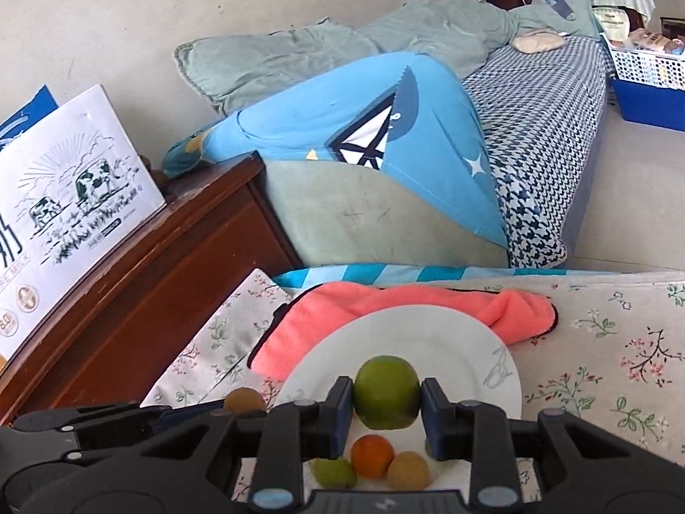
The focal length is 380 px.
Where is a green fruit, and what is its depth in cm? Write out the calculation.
Position in the image: (385, 387)
Edge pixels: (387, 356), (387, 429)
Size in pixels = 429 − 356 = 73 px
Actual size ≈ 2.7 cm
Depth = focal length × actual size ÷ size in pixels = 380 × 2.7 ÷ 73 = 14.1 cm
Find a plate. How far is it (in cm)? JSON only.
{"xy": [445, 344], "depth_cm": 30.6}
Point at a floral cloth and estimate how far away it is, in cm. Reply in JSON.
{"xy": [659, 360], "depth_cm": 23.2}
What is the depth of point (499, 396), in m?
0.25
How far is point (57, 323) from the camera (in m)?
0.29
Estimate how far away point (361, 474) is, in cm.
24.0
